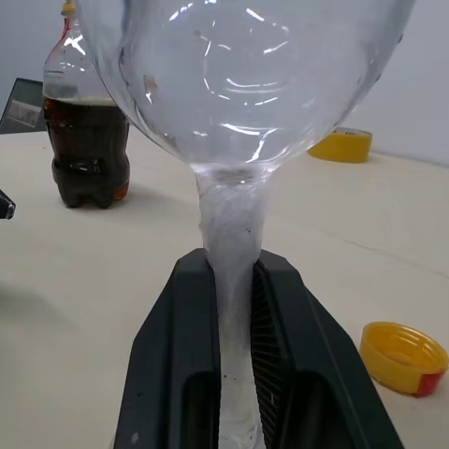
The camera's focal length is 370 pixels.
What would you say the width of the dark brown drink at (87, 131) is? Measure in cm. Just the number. 5.5
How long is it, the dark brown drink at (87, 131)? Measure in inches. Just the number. 3.0
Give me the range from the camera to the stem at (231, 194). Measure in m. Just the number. 0.081
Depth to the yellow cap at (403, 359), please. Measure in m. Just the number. 0.150
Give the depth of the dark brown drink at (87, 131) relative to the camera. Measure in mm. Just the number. 279
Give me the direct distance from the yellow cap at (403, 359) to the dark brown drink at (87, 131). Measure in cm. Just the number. 24.4
